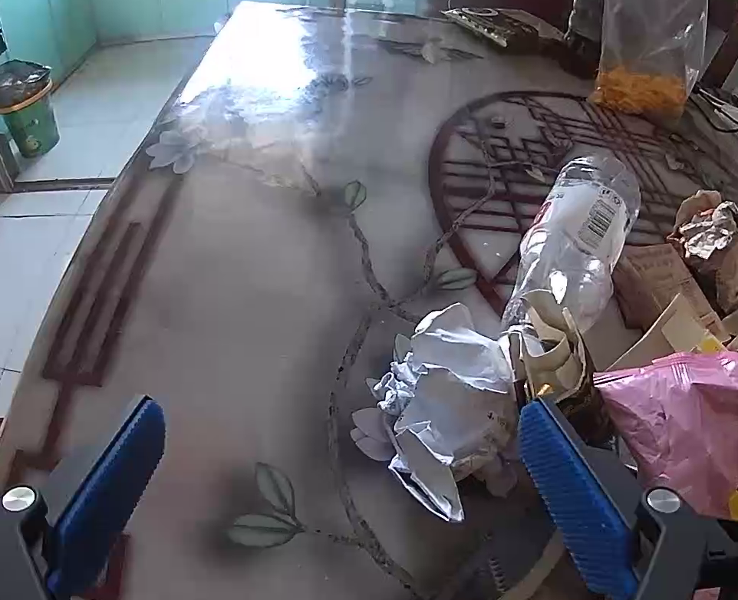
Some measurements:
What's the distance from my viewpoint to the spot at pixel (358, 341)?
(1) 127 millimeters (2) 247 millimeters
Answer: 2
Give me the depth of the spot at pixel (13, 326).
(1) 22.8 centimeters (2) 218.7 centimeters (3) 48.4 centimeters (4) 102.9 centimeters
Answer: 4
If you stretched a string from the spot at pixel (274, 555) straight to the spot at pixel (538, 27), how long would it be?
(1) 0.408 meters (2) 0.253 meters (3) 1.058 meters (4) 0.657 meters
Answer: 4
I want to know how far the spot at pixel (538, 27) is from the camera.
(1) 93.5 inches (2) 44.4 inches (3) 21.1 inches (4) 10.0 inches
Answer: 3
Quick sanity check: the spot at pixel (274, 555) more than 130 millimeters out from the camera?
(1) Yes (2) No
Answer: 1
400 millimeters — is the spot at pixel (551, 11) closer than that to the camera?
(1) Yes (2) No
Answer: 2
